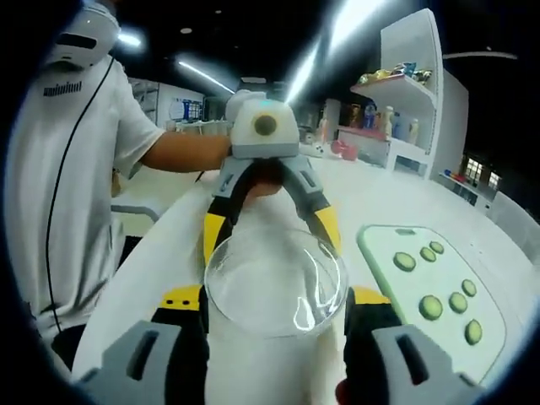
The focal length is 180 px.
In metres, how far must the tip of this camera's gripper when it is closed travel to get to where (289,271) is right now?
0.01

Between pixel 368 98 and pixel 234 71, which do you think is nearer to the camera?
pixel 368 98

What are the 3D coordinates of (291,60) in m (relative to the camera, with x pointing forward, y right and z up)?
(3.604, 0.323, 3.790)

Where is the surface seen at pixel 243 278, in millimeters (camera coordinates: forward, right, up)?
(132, -29, -61)

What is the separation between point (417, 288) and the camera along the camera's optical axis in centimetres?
13.2

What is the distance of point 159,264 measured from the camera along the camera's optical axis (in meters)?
0.14

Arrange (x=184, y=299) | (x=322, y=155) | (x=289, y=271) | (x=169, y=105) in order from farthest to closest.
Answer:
(x=169, y=105) → (x=322, y=155) → (x=289, y=271) → (x=184, y=299)

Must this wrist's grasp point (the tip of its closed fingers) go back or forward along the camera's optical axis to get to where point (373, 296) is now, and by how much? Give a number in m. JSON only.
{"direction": "back", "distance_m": 0.045}

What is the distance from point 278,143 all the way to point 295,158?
2.9 centimetres

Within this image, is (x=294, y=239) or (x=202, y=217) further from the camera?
(x=202, y=217)

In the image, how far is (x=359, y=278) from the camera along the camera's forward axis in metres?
0.16

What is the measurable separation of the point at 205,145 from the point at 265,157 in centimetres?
14.5

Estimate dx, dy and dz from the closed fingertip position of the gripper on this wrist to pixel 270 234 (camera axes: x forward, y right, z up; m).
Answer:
(0.032, -0.019, 0.027)

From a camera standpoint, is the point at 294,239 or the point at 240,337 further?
the point at 294,239

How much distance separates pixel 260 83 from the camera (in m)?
5.45

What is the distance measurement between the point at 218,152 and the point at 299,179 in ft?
0.55

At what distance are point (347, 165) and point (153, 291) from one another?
699 mm

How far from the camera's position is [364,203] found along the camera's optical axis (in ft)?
1.09

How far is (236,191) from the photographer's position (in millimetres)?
180

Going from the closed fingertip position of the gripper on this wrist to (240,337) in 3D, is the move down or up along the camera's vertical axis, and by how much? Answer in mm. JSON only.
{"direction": "down", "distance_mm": 38}

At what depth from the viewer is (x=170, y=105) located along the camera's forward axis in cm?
422.1

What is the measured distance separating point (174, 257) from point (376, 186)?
1.677ft

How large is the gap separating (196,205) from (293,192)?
6.27 inches

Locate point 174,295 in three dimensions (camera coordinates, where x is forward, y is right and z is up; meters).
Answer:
(0.076, -0.058, -0.051)

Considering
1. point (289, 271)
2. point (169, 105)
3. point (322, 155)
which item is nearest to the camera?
point (289, 271)

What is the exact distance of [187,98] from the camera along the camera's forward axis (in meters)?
4.92

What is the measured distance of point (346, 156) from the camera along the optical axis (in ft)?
2.41
